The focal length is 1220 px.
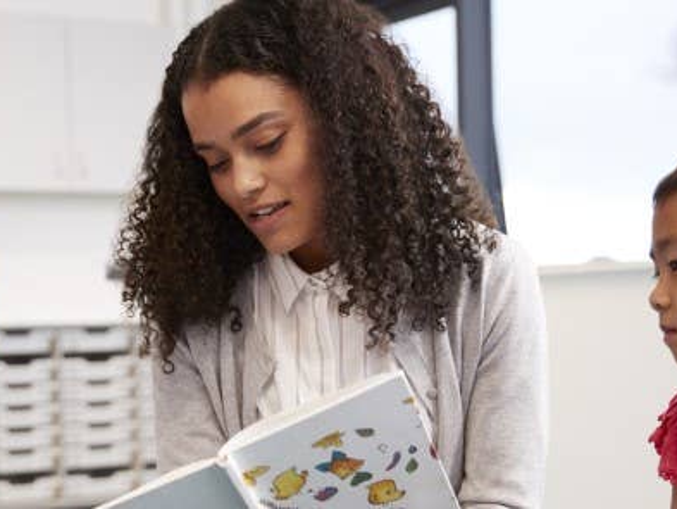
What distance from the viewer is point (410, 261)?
1410 mm

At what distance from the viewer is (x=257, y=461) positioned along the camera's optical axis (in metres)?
1.09

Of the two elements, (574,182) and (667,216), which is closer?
(667,216)

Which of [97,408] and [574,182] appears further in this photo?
[97,408]

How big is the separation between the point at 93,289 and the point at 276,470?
3.88 metres

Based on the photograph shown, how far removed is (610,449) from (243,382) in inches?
72.0

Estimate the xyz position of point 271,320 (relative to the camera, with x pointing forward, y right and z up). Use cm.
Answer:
(149, -8, -8)

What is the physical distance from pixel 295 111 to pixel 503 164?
2447 mm

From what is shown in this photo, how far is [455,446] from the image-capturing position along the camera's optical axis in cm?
141

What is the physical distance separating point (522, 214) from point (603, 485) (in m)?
0.89

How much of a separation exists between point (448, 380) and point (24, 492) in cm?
307

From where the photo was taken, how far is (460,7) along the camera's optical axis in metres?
3.93

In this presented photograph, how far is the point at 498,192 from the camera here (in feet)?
12.4

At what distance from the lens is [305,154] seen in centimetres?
139

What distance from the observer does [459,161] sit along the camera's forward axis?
1504mm

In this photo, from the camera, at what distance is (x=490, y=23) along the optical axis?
3.91 metres

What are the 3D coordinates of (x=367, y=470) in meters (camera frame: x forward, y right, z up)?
(1.17, 0.03, -0.21)

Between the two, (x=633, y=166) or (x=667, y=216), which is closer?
(x=667, y=216)

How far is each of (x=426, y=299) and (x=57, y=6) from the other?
3.83 meters

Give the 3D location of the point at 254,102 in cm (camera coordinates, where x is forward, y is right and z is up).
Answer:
(135, -9, 17)

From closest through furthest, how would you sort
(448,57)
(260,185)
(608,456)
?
(260,185)
(608,456)
(448,57)

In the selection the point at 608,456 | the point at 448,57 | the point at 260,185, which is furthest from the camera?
the point at 448,57

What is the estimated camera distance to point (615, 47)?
3.25 meters
